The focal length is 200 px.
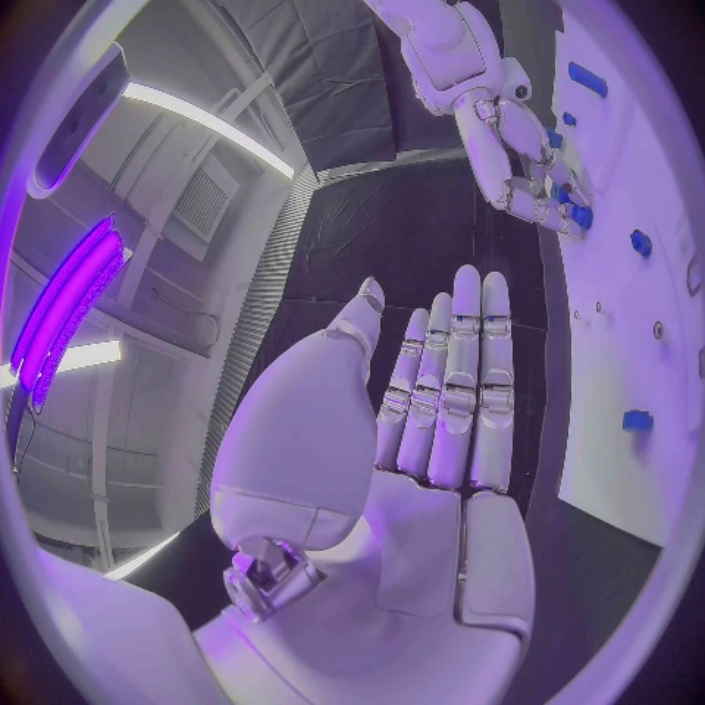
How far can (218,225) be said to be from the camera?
1702 mm

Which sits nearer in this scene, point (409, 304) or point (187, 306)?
point (409, 304)

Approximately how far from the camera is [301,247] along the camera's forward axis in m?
1.21

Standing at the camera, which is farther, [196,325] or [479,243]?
[196,325]

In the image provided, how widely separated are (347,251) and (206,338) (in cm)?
147.7

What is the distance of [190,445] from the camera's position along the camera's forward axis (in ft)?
4.51

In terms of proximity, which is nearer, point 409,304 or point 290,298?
point 409,304

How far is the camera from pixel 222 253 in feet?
5.63

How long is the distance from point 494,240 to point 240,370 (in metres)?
1.59

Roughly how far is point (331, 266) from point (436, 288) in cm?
57.5

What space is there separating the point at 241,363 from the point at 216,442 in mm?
532

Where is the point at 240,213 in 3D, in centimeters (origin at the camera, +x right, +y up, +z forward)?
(-128.1, 125.5, 179.0)

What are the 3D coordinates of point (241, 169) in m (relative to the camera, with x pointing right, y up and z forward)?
(-1.371, 1.782, 1.779)

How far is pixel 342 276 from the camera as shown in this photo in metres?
0.99

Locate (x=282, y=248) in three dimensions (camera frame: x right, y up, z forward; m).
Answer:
(-0.553, 0.643, 1.370)

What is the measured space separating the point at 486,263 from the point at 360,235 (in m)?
0.63

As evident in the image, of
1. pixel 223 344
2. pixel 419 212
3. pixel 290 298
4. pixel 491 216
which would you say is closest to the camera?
pixel 491 216

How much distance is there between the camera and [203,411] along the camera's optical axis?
1380 mm

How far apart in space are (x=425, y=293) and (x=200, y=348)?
1925mm

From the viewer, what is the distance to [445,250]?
0.75 m

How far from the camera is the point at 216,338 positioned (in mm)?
1508

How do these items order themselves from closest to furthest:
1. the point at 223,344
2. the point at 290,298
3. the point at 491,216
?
the point at 491,216, the point at 290,298, the point at 223,344

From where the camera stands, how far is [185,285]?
152.8cm
